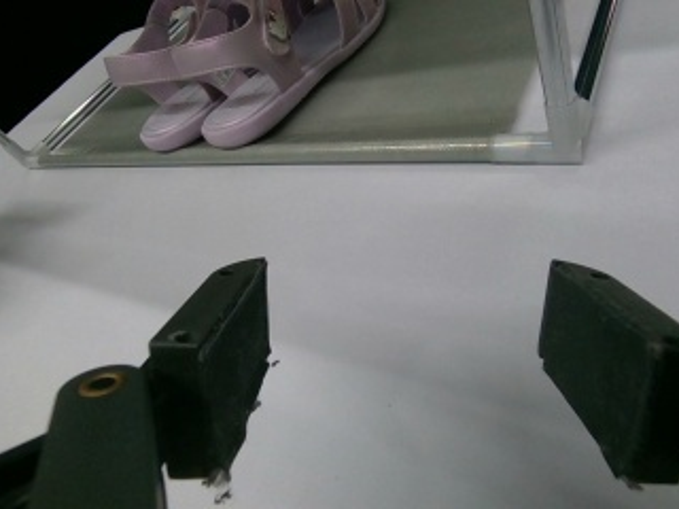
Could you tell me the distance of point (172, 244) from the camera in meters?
0.262

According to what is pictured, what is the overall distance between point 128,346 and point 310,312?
0.099 meters

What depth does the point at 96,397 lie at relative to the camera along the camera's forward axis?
0.064 m

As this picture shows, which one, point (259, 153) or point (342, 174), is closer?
point (342, 174)

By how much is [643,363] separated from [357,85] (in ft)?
0.800

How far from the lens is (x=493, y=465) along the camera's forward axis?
123 mm

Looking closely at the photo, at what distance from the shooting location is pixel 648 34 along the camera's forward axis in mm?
194

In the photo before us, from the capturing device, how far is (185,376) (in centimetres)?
6.9

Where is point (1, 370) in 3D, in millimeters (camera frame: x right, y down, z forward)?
(-188, 64, 263)

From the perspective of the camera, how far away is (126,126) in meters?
0.403

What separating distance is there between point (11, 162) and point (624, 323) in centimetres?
59.1

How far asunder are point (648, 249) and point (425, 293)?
7.3cm

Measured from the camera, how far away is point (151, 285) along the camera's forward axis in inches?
9.72

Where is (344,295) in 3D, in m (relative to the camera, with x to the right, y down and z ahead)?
(0.002, 0.016, 0.184)

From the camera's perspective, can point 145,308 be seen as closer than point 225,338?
No

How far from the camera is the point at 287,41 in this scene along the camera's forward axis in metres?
0.262

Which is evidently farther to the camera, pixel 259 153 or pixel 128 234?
pixel 128 234
